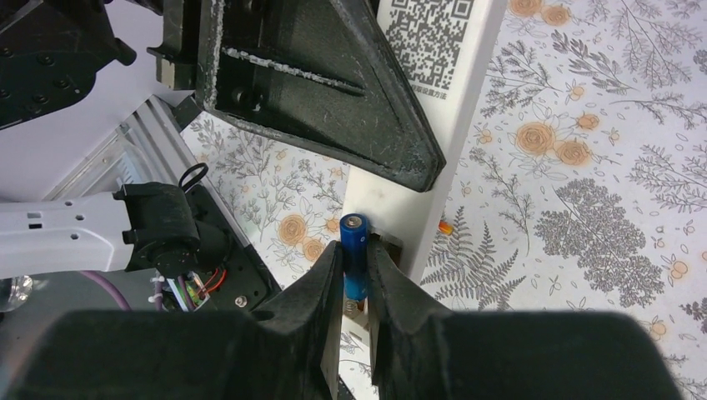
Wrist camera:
sensor-to-QR label @ (433, 33) distance	106 millimetres.
closer to camera (the spot at (598, 162) vs the blue battery @ (353, 232))	The blue battery @ (353, 232).
the spot at (528, 289) depth	360 millimetres.
the spot at (686, 270) distance from lens	326 millimetres.
the QR label @ (433, 33)–the blue battery @ (353, 232) distance	70 millimetres.
the spot at (205, 23) depth (from camera)	115 millimetres.
lens-to-spot at (355, 182) distance	137 millimetres.
